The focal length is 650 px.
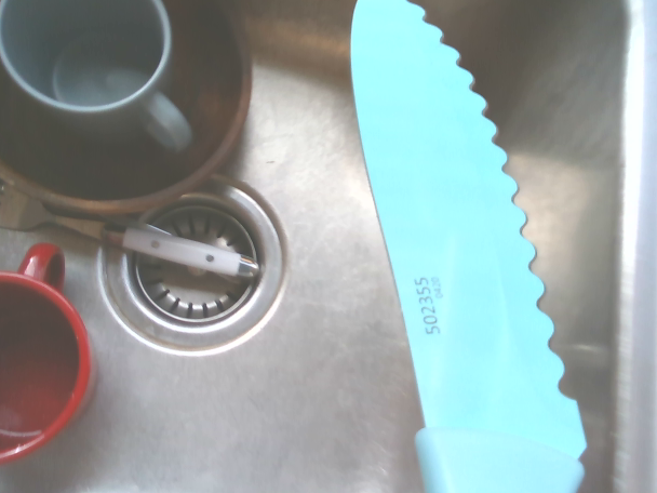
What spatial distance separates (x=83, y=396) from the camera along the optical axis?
12.69 inches

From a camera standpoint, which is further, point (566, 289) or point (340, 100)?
point (340, 100)

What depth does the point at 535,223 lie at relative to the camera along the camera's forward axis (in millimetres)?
349

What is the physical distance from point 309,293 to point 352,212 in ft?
0.206

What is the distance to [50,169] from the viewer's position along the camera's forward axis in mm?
395

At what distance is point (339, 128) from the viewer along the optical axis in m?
0.453

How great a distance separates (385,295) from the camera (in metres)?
0.435

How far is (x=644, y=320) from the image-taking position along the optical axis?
0.262 m

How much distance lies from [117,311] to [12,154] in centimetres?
11.2

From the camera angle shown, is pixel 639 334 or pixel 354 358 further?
pixel 354 358

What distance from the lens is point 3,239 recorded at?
0.409m

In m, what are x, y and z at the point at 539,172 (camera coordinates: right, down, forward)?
(0.114, -0.040, 0.356)

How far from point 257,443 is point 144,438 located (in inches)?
2.69

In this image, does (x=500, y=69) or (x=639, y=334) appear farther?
(x=500, y=69)

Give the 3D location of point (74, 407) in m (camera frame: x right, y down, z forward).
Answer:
(-0.122, 0.077, 0.319)

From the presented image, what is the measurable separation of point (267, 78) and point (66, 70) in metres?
0.128

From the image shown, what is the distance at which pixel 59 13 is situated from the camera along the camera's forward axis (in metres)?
0.391
